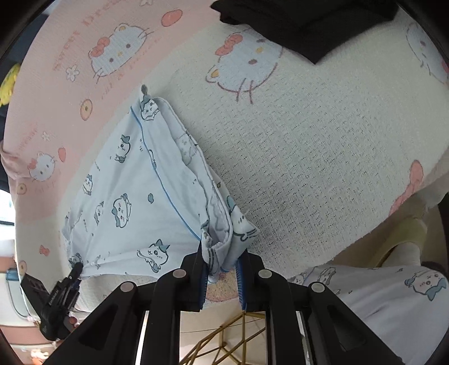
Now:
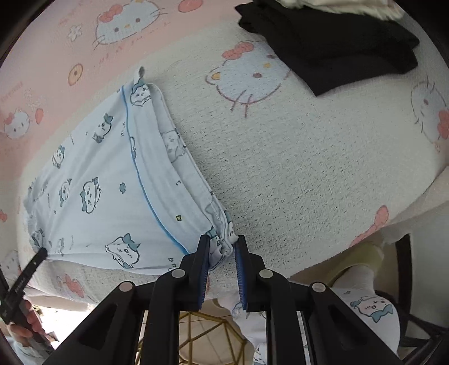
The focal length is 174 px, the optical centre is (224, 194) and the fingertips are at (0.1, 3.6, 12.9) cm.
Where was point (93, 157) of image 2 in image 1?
[119, 176]
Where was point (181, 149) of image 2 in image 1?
[193, 148]
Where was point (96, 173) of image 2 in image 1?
[123, 190]
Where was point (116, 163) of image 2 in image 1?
[139, 177]
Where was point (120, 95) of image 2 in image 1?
[131, 116]
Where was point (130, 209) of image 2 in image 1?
[159, 216]
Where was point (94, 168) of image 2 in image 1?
[122, 186]
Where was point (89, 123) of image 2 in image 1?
[109, 147]
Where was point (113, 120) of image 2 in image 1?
[131, 139]
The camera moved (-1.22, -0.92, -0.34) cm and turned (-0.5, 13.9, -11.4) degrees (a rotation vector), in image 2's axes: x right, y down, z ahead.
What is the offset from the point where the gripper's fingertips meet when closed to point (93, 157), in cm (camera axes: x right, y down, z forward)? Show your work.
Same point in image 1: (119, 176)
Lens distortion: too large to triangulate
Depth by eye: about 15.2 cm
Right of the camera: about -14.8 cm
Down from the camera: about -4.2 cm
From the fingertips = (right, down, depth) - fingertips = (-14.8, -4.2, 15.2) - (0.1, 3.6, 12.9) = (-14.9, -7.8, 2.3) cm
If I closed now, would that point be between the fingertips? no
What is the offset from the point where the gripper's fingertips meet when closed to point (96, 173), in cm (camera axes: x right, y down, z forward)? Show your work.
Same point in image 1: (123, 190)
Lens distortion: too large to triangulate
Depth by eye: about 14.9 cm
Right of the camera: about -13.9 cm
Down from the camera: about -2.2 cm
From the fingertips = (right, down, depth) - fingertips = (-13.9, -2.2, 14.9) - (0.1, 3.6, 12.9) = (-14.0, -5.8, 2.0) cm
If I closed now, would that point be between the fingertips? no
